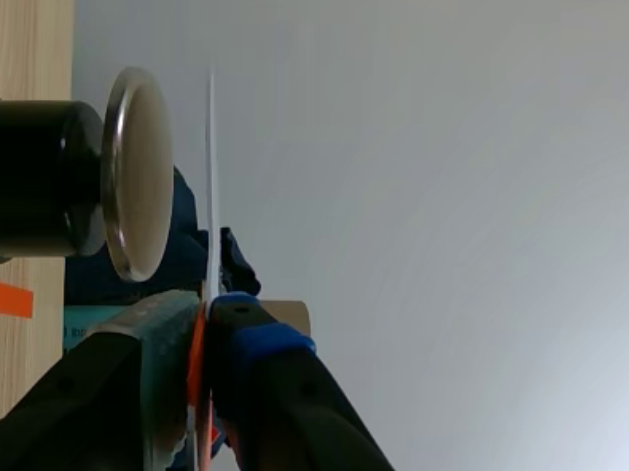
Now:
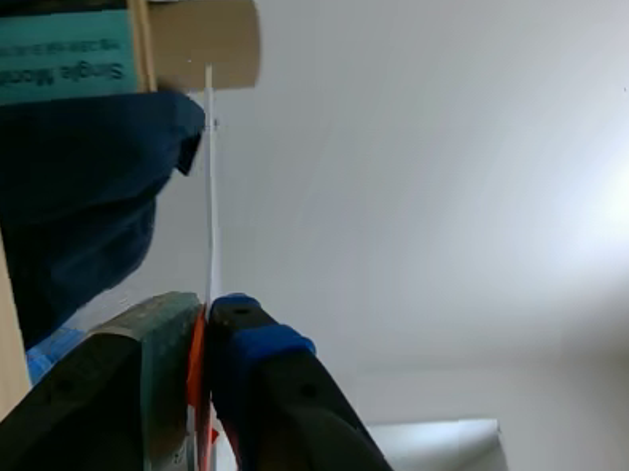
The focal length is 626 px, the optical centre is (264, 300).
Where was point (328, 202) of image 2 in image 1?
out of view
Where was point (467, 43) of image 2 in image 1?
[494, 341]
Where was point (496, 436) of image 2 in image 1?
out of view
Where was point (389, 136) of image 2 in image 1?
[422, 418]
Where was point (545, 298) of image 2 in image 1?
out of view
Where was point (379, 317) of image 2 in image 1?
out of view
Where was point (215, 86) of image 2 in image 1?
hidden
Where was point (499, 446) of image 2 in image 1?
out of view
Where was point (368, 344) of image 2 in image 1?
out of view
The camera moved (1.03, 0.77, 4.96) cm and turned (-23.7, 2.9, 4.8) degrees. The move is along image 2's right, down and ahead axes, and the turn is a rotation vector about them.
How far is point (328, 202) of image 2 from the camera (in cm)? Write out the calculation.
In image 1: out of view, so can't triangulate
Estimated depth ≈ 147.5 cm
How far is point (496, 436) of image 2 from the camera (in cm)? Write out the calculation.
In image 1: out of view, so can't triangulate
Estimated depth ≈ 246.9 cm
